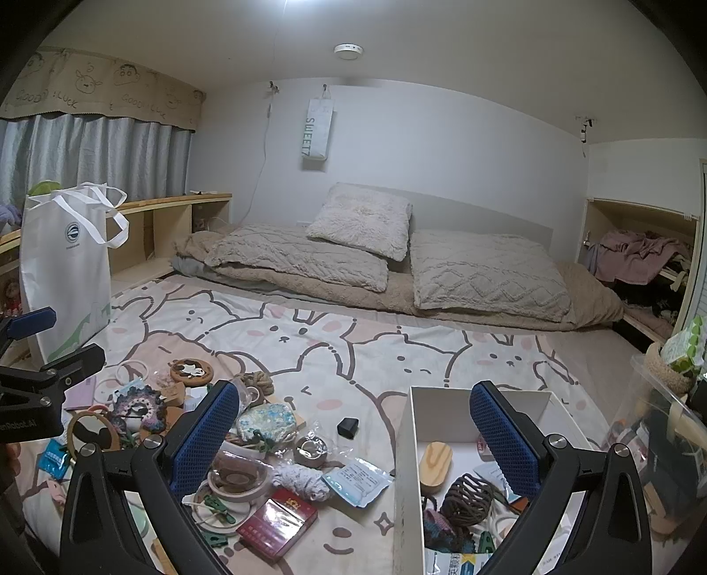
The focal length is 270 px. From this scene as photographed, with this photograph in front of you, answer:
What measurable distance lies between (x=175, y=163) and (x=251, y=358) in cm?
122.3

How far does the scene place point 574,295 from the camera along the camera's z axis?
2.899 ft

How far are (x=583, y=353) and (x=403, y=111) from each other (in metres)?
1.234

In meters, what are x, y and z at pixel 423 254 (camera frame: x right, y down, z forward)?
(0.259, -0.191, 1.026)

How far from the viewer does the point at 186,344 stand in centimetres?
55.5

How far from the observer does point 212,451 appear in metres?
0.076

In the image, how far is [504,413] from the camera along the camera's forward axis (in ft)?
0.265

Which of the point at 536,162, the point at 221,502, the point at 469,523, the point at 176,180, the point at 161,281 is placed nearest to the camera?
the point at 469,523

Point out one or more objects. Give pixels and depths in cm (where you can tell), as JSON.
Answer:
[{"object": "red packet", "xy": [277, 522], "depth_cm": 22.5}, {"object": "container", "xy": [404, 465]}]

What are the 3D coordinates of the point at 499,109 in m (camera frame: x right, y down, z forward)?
(0.707, -0.956, 0.948)

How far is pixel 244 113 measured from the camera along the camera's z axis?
3.496ft

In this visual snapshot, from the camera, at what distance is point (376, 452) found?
1.225 feet

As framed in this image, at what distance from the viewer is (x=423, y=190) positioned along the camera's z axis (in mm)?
1159

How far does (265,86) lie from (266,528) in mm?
1606

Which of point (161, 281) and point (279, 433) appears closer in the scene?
point (279, 433)

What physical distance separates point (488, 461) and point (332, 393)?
307mm

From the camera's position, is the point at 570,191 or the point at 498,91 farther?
the point at 570,191

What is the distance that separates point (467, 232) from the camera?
1.091 meters
